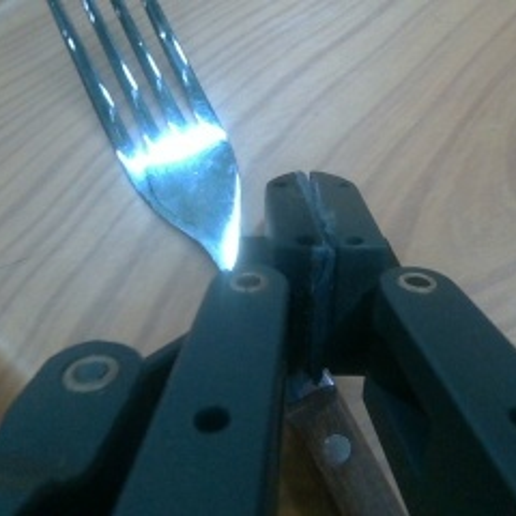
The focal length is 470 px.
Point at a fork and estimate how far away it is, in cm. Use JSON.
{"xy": [175, 155], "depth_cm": 10.6}
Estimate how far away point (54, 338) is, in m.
0.101
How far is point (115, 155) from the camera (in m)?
0.106
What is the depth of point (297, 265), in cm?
8.4
